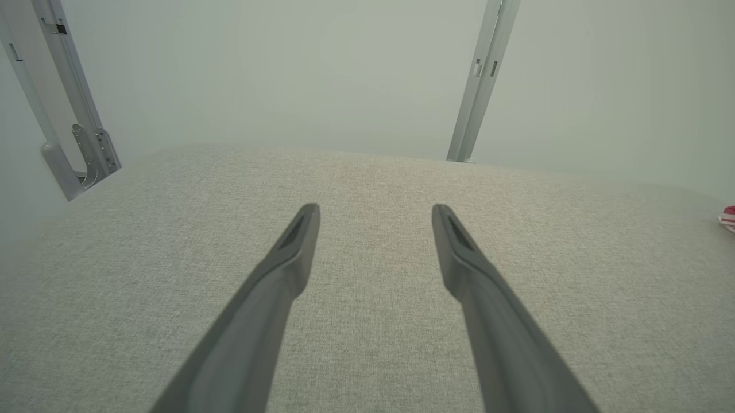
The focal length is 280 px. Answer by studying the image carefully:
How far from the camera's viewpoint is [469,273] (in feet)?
0.267

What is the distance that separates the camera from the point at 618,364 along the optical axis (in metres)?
0.190

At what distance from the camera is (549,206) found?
34.9 cm

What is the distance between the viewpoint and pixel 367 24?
545 millimetres

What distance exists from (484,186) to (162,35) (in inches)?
26.31

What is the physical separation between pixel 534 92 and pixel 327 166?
51.7 cm

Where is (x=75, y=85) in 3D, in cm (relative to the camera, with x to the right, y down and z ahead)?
(-65.7, -25.2, 58.8)

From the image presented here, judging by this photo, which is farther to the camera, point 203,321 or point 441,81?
point 441,81

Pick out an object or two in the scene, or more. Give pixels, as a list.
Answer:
- garment (728, 218)

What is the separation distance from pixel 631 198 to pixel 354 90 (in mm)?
529

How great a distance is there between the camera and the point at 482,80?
2.002ft

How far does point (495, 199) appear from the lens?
0.350m

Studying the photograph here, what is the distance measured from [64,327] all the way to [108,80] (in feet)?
2.148

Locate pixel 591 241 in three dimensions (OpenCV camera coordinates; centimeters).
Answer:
(24.3, 4.8, 29.8)

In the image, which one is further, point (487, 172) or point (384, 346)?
point (487, 172)

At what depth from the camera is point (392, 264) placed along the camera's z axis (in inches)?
9.56

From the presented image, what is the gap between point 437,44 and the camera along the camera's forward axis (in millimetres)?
567

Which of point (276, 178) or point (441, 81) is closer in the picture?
point (276, 178)
